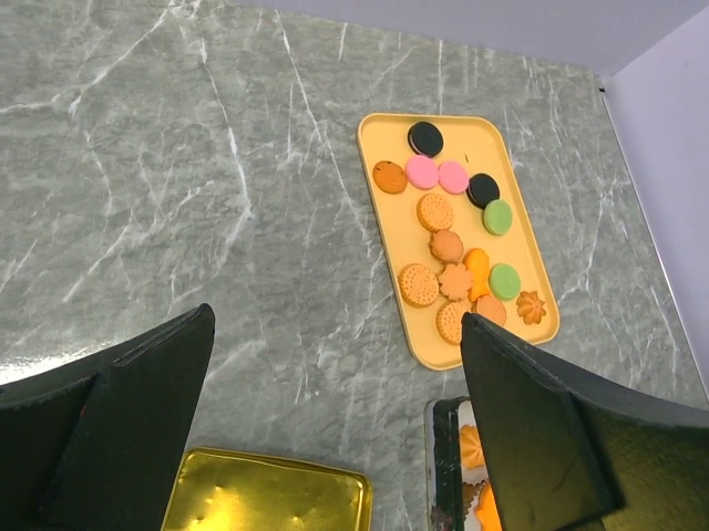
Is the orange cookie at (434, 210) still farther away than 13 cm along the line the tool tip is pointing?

yes

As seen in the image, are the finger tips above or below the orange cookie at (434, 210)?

below

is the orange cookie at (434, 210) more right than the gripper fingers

yes

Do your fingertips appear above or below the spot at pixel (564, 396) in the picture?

above

